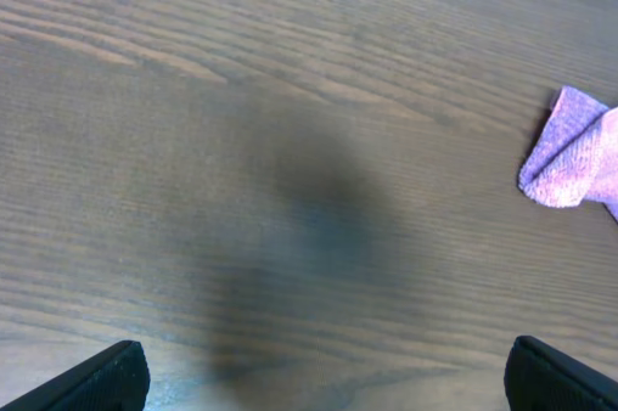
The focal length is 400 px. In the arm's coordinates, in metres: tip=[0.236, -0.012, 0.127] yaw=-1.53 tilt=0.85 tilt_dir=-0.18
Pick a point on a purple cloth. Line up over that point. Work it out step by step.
Purple cloth: pixel (617, 157)
Where the gripper would land: (257, 365)
Error right in the picture ≈ 0.286 m
Error up in the picture ≈ 0.164 m
Picture right, in the arm's axes = (cos(yaw), sin(yaw)) = (cos(-1.53), sin(-1.53)) = (0.041, -0.999)
Picture up, in the arm's axes = (-sin(yaw), cos(yaw)) = (0.999, 0.041)
Move = error right × picture right + error up × picture up = 0.286 × (0.041, -0.999) + 0.164 × (0.999, 0.041) = (0.176, -0.279) m
Target = tip + move = (0.236, -0.012) + (0.176, -0.279) = (0.412, -0.291) m
Distance to move = √(0.176² + (-0.279)²) = 0.330 m
Lined up already (within 0.02 m)? 0.330 ≥ 0.02, so no
